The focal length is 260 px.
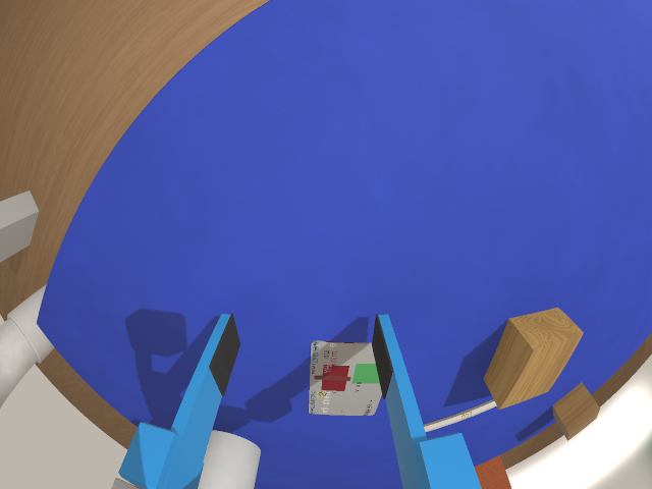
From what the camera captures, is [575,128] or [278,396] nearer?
[575,128]

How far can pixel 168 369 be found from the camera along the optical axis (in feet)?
0.56

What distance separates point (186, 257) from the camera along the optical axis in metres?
0.13

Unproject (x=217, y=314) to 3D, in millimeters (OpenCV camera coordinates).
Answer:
(-66, 42, 146)

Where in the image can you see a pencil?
(459, 416)

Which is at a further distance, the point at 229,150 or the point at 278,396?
the point at 278,396

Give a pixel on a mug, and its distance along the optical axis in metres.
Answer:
(229,463), 0.178 metres

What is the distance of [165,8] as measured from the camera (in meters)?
0.56

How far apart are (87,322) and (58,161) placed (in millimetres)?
1362

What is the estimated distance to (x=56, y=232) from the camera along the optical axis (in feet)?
3.00

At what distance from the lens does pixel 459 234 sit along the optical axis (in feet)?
0.40

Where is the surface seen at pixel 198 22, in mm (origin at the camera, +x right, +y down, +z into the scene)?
(-444, -770, 602)

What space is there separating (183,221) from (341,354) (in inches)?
4.74

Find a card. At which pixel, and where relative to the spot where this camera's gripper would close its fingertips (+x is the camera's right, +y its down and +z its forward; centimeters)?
[343, 379], offset (2.4, 4.6, 2.8)

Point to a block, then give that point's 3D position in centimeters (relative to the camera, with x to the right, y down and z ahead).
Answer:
(531, 356), at (12.5, 6.8, 11.5)

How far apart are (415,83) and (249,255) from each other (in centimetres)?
11.6

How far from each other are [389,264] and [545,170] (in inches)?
4.23

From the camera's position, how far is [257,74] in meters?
0.10

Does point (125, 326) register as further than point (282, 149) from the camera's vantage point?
Yes

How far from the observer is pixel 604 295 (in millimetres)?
139

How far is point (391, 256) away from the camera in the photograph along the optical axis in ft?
0.42
